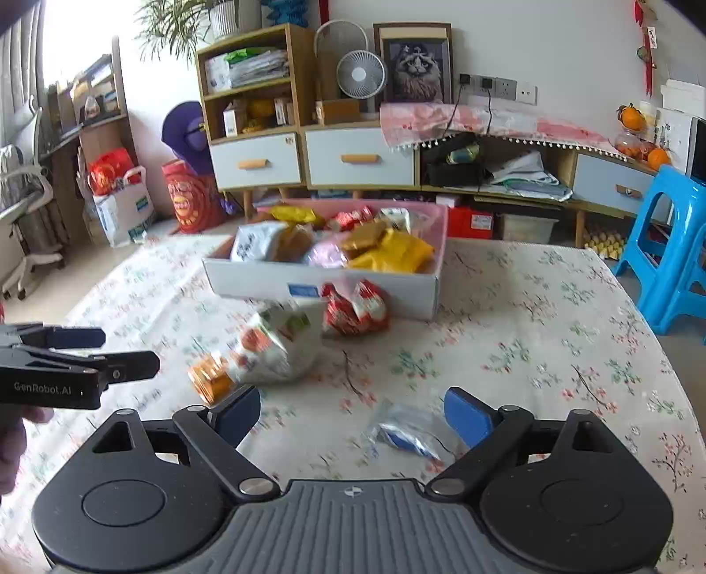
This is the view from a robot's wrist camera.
How far is the surface at 546,398 from where the picture was taken?
[a] 9.8 cm
[b] 47.3 cm
[c] 21.6 cm
[d] 4.5 cm
c
If I drew a straight line from the surface at 183,164 to the surface at 355,67, how long would it be?
[a] 130.0 cm
[b] 81.4 cm
b
Depth reading at the surface at 125,438?
[a] 30.1 cm
[b] 14.7 cm
[c] 61.8 cm
[d] 7.1 cm
d
What's the camera's distance to the surface at 245,204?
[a] 185.5 cm
[b] 123.0 cm
b
please estimate depth for the surface at 355,67
[a] 126.8 cm
[b] 89.6 cm
b
camera to the surface at 167,160 distance pls
[a] 304.8 cm
[b] 667.6 cm
[c] 63.5 cm
[d] 139.1 cm
d
Say the depth of the surface at 342,281.
[a] 29.2 cm
[b] 19.3 cm
[c] 44.1 cm
[d] 66.7 cm
a
